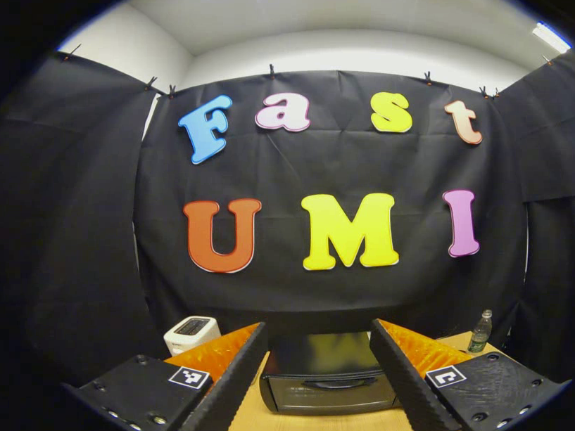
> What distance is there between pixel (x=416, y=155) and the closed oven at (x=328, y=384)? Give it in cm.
93.1 centimeters.
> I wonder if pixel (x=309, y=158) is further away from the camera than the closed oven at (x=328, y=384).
Yep.
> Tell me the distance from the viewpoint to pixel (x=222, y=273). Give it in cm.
79.8 centimeters.
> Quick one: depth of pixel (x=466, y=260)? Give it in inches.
26.7 inches.
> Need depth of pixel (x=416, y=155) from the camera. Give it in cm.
78.8 centimeters.
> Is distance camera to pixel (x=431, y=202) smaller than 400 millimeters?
Nope.
